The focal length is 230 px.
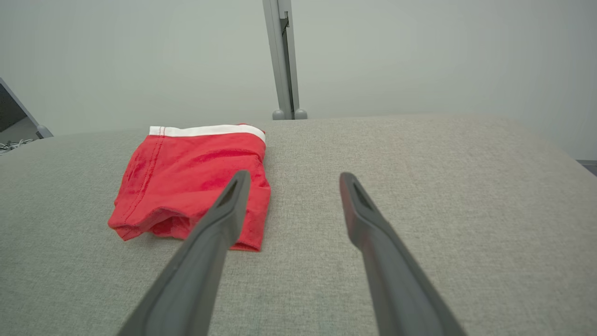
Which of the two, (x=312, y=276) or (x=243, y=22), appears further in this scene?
(x=243, y=22)

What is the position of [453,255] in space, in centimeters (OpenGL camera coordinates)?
(13.2, -7.7, -18.9)

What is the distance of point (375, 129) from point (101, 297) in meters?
0.382

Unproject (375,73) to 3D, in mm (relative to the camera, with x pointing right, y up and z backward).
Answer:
(207, 243, -603)

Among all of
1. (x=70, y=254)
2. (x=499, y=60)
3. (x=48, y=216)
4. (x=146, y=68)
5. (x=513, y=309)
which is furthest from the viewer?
(x=146, y=68)

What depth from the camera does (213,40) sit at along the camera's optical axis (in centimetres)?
59.3

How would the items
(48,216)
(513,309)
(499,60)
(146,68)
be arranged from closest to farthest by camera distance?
(513,309)
(48,216)
(499,60)
(146,68)

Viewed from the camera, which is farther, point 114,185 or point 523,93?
point 523,93

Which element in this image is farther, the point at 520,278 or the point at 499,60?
the point at 499,60

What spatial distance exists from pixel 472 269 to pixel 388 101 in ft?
1.807

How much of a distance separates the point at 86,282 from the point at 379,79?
67.6 centimetres

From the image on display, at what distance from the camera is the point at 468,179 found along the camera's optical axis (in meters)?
0.254

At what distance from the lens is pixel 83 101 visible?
2.480 ft

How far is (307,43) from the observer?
22.56 inches

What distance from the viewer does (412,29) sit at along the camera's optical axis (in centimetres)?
52.7

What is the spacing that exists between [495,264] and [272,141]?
0.290m

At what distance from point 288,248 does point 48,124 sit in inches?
46.34

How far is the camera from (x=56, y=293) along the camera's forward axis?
194 mm

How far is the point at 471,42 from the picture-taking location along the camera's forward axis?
1.726 ft

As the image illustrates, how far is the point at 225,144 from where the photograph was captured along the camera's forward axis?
0.265 m

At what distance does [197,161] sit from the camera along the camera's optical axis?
0.254 meters

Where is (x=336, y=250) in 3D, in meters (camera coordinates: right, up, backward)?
(0.035, -0.076, -0.202)

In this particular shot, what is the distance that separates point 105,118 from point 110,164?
62.4 centimetres
